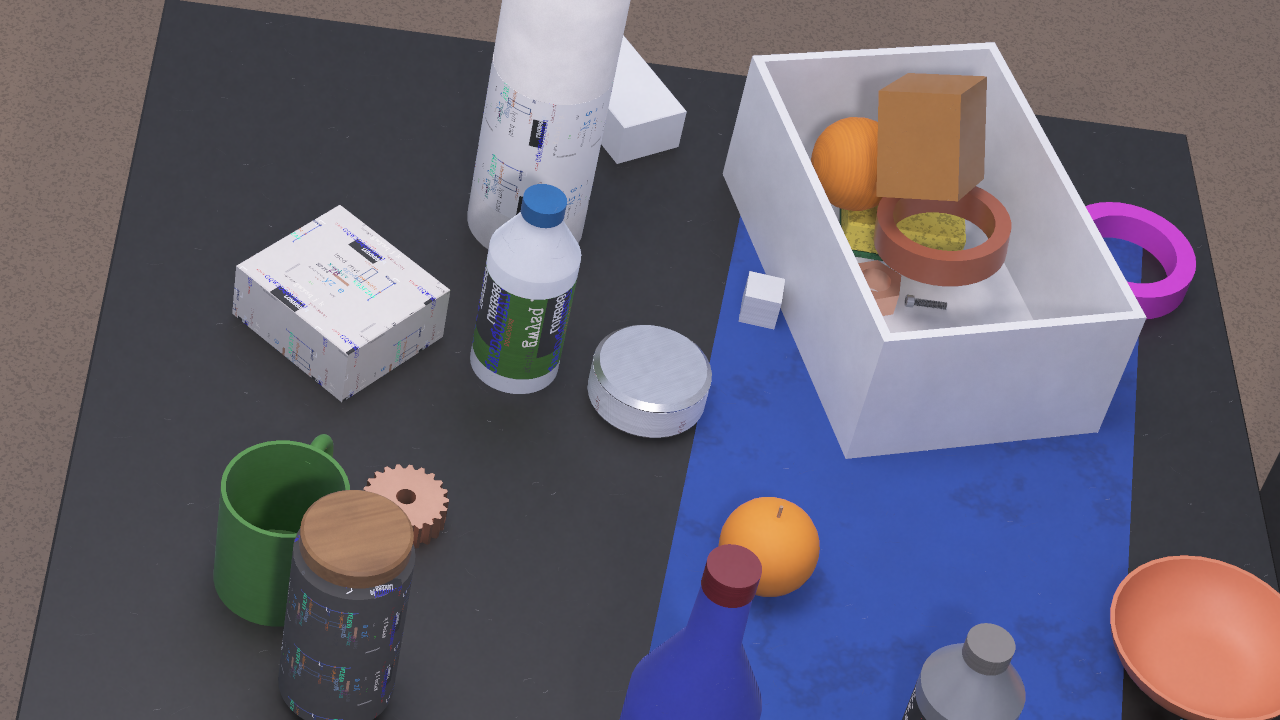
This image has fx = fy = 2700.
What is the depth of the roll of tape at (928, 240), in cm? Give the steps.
Actual size ~ 10.0 cm
Edge pixels: (875, 247), (1010, 231)
Apparent size = sqrt((1010 - 875)**2 + (247 - 231)**2) = 136 px
Distance from the camera = focal length * actual size / apparent size = 2700 * 10.0 / 136 = 198.5 cm
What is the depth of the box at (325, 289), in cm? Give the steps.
Actual size ~ 12.5 cm
Edge pixels: (271, 245), (409, 357)
Apparent size = sqrt((409 - 271)**2 + (357 - 245)**2) = 178 px
Distance from the camera = focal length * actual size / apparent size = 2700 * 12.5 / 178 = 189.6 cm
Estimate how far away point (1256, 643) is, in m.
1.849
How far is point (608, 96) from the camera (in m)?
1.927
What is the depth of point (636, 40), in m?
3.251
